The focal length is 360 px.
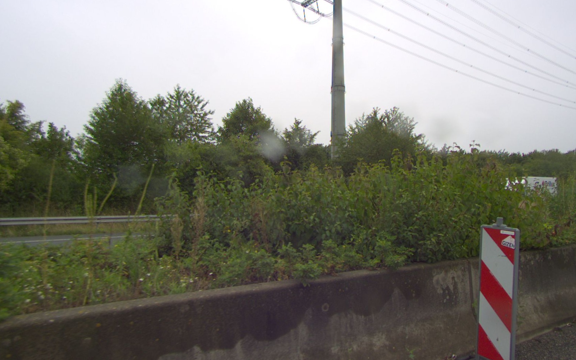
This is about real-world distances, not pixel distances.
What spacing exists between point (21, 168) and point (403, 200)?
861 inches

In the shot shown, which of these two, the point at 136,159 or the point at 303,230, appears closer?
the point at 303,230

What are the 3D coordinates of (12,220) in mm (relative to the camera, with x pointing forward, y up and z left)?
(16106, -1758, 12536)

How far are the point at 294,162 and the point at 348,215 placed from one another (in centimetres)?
3236

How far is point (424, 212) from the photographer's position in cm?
352

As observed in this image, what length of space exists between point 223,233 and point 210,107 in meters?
30.8

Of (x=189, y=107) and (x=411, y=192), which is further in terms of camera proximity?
(x=189, y=107)

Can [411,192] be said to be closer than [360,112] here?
Yes

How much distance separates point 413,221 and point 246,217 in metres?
1.76

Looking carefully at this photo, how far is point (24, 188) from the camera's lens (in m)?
19.0

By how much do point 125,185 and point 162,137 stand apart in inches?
189

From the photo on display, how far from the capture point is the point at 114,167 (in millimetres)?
21869

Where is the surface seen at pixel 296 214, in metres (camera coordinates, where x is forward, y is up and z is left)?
(3.63, -0.34, -0.09)

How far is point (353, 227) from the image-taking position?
3803mm

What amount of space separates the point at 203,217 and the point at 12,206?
20055 millimetres

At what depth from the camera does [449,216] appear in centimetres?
357

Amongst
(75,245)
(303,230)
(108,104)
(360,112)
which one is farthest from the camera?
(360,112)

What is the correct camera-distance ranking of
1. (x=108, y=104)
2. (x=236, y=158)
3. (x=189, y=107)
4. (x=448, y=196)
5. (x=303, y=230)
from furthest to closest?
1. (x=189, y=107)
2. (x=236, y=158)
3. (x=108, y=104)
4. (x=448, y=196)
5. (x=303, y=230)

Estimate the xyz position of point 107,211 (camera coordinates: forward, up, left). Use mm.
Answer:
(20934, -1796, 10623)

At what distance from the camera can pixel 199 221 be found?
13.1 feet

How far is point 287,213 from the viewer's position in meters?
3.55

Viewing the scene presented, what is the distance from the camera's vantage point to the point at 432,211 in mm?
3780

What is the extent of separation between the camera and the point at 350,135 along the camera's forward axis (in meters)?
38.6
